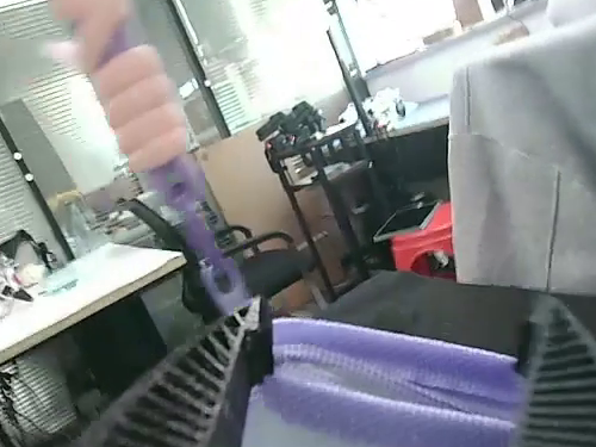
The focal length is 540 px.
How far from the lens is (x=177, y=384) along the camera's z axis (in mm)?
99

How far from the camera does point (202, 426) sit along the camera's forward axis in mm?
92

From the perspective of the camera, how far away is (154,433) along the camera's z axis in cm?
8.9

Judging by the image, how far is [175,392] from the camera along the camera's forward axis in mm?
97

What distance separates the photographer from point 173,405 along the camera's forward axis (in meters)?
0.10
